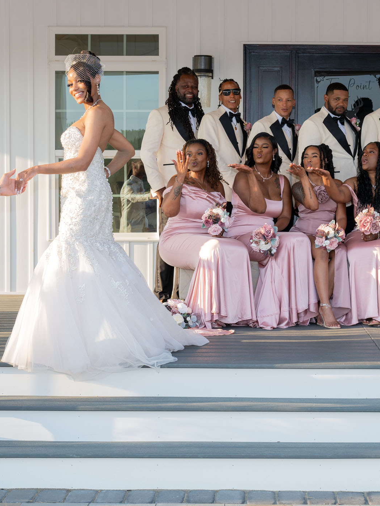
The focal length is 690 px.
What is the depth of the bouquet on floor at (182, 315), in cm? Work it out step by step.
Endpoints: (167, 299), (196, 327)
Physical size ≈ 27.8 cm
Size in pixels = √((196 - 167)² + (327 - 299)²) = 40 px
Depth = focal length · physical size / size in pixels = 690 · 27.8 / 40 = 479.6 cm
